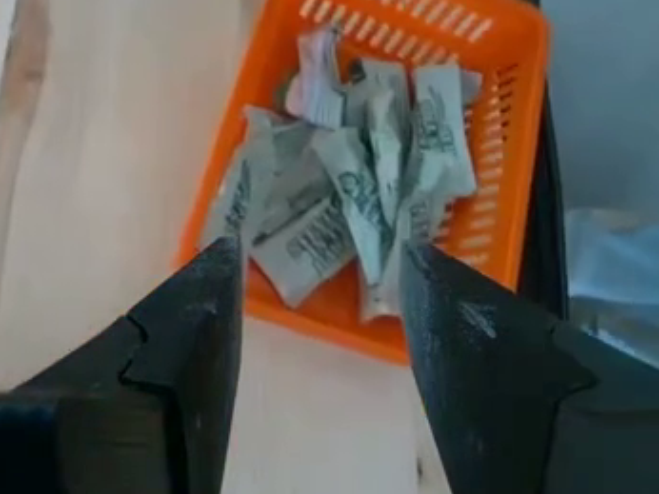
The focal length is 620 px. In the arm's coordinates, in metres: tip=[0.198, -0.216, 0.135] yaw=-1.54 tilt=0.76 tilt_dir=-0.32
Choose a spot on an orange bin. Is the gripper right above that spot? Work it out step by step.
Orange bin: at (444, 20)
Going straight down, the gripper lands at: (188, 337)
Error right in the picture ≈ 0.094 m
Error up in the picture ≈ 0.126 m
Picture right, in the arm's axes = (cos(yaw), sin(yaw)) = (cos(-1.54), sin(-1.54)) = (0.031, -1.000)
Picture up, in the arm's axes = (-sin(yaw), cos(yaw)) = (1.000, 0.031)
Move = error right * picture right + error up * picture up = 0.094 * (0.031, -1.000) + 0.126 * (1.000, 0.031) = (0.129, -0.090) m
Goal = tip + move = (0.198, -0.216) + (0.129, -0.090) = (0.327, -0.306) m
Length of the move = sqrt(0.129^2 + (-0.090)^2) = 0.157 m
Lined up (within 0.02 m)? 0.157 >= 0.02, so no
